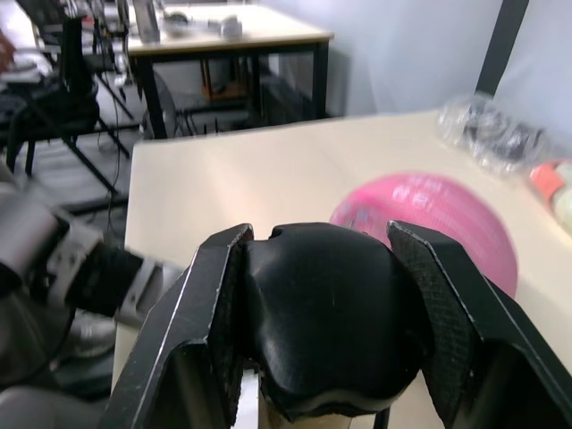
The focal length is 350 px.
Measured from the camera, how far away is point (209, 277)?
6.9 cm

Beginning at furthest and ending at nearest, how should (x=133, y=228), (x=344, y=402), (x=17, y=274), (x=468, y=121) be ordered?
(x=468, y=121)
(x=133, y=228)
(x=17, y=274)
(x=344, y=402)

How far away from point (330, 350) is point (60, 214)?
0.971ft

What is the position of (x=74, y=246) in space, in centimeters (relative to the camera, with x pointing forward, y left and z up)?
(27.4, 16.5, -2.8)

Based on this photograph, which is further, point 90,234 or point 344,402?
point 90,234

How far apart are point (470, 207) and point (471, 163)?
0.426 meters

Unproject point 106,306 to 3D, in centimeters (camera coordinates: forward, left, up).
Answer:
(27.8, 14.2, -7.6)

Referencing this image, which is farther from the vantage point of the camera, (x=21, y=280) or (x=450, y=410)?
(x=21, y=280)

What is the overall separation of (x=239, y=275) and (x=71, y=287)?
0.816 feet

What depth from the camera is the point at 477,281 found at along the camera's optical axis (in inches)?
2.55

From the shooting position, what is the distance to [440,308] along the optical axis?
0.221 feet

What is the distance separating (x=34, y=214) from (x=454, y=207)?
0.325 m

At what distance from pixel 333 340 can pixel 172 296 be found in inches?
1.22

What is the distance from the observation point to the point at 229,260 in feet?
0.244

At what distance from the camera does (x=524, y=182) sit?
0.583 m

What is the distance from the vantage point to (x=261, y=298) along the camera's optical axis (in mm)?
69

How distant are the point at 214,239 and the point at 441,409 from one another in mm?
59

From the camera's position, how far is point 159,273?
0.976 feet

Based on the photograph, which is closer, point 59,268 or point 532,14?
point 59,268

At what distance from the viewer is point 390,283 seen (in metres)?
0.074

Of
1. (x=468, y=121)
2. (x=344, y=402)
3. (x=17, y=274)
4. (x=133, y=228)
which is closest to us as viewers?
(x=344, y=402)

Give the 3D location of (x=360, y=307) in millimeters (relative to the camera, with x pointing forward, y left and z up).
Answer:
(69, -15, -19)

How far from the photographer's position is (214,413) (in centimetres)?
6.2
